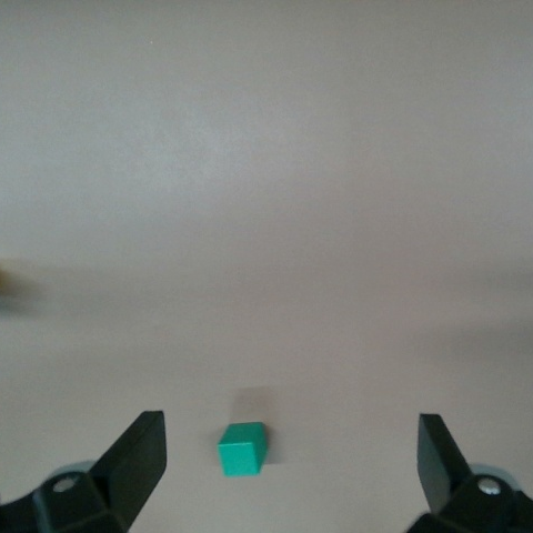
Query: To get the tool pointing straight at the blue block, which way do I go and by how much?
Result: Just 9.2 centimetres to the left and 20.8 centimetres down.
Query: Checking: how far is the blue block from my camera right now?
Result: Approximately 54.5 centimetres.
